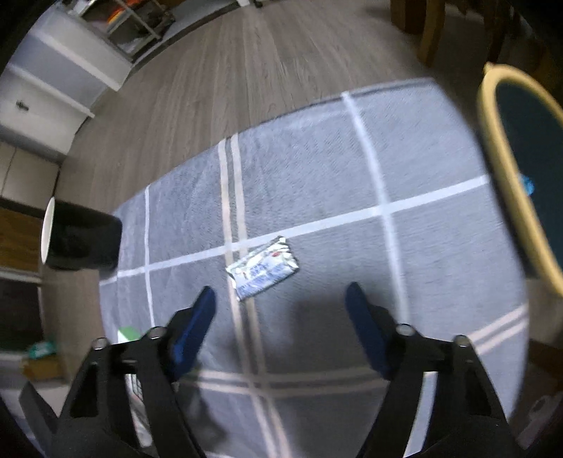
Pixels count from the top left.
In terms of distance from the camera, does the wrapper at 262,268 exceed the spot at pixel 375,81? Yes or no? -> no
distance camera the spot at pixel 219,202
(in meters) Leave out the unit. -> 0.194
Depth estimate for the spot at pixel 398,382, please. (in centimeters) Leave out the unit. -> 4.7
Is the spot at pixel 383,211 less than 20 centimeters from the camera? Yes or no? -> yes
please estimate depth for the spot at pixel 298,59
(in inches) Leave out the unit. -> 19.6
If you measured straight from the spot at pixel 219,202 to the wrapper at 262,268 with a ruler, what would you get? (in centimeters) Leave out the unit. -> 7.7
